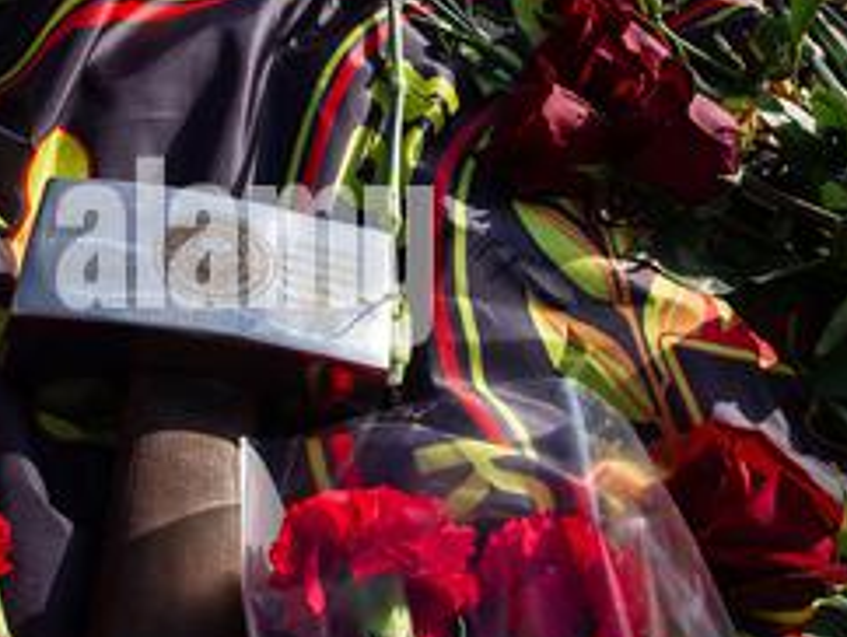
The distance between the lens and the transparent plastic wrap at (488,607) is eighty centimetres.
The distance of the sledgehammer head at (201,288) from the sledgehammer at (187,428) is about six centimetres.
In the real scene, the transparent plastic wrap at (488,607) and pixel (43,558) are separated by twenty-one centimetres, point to point.
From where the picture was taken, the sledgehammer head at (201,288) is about ninety-four centimetres away.
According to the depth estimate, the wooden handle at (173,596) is eighty-six centimetres from the camera.
